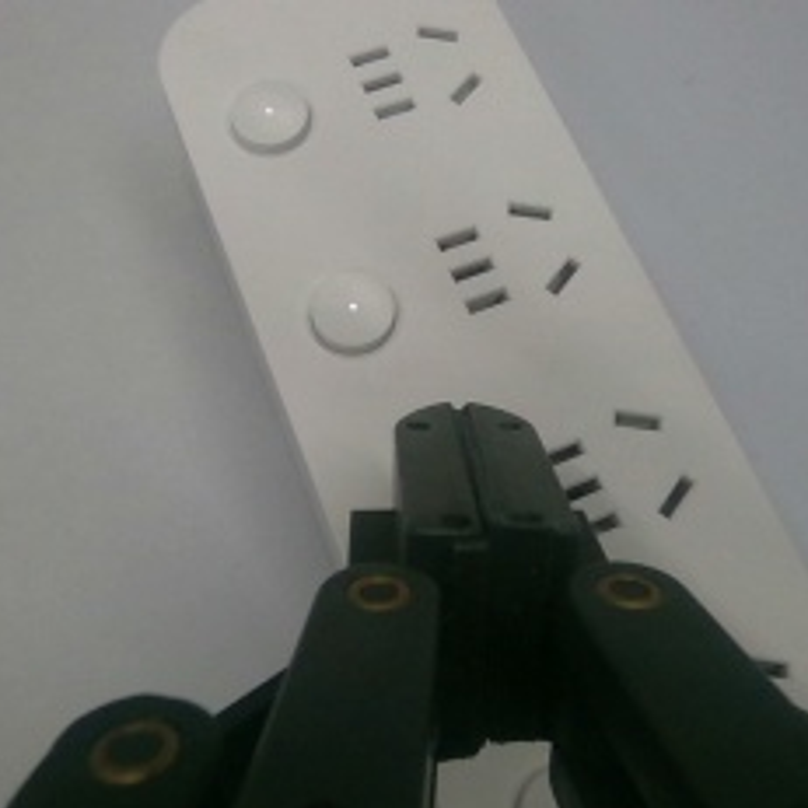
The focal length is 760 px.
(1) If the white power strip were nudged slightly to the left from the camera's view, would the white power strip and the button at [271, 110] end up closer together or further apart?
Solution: closer together
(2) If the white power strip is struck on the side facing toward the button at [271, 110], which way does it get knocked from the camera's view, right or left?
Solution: right
